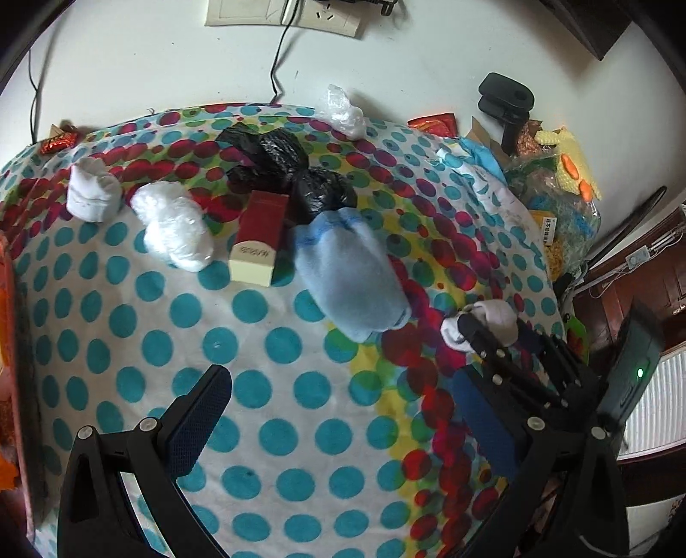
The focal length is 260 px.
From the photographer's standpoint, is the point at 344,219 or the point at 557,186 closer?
the point at 344,219

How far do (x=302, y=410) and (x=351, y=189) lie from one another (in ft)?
0.552

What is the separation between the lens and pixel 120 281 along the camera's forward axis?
14.5cm

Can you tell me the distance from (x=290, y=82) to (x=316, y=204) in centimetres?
21.3

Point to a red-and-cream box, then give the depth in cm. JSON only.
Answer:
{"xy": [260, 241], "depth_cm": 16.1}

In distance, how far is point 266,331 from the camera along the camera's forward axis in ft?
0.555

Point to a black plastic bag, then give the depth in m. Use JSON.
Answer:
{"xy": [285, 172], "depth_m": 0.202}

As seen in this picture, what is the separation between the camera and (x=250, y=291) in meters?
0.176

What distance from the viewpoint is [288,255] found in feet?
0.643

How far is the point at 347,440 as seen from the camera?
0.509 feet

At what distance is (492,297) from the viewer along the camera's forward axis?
23.8cm

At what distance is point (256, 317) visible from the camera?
0.559 ft

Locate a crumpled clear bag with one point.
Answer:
(176, 232)

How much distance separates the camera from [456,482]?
0.159m

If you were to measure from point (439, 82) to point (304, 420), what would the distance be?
0.435 m

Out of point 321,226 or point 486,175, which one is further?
point 486,175

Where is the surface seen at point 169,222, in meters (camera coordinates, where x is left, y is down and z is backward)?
(0.106, -0.043, -0.133)

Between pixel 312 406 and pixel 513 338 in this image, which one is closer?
pixel 312 406

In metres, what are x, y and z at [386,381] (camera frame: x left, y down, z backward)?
(-0.032, 0.064, -0.180)

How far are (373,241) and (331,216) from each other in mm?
35
